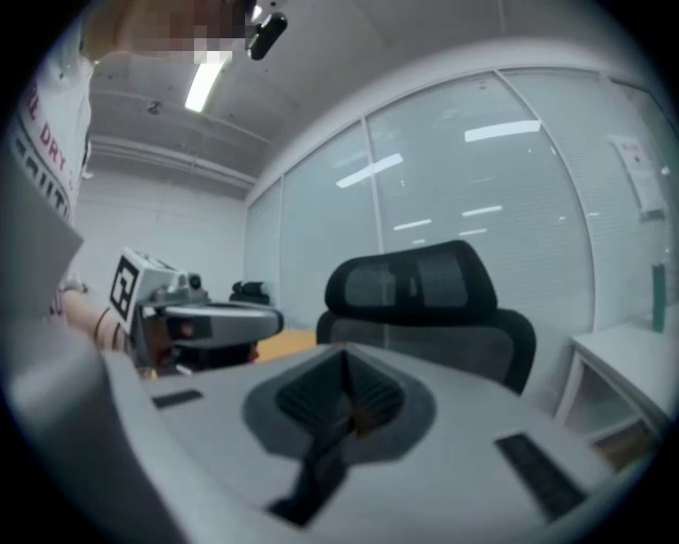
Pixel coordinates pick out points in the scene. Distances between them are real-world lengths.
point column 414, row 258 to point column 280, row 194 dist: 170.8 cm
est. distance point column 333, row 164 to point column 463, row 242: 122.8 cm
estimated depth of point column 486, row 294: 18.6 cm
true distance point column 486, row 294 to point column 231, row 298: 257.1 cm
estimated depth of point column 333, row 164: 114.5 cm
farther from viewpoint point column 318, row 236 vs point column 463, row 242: point column 318, row 236
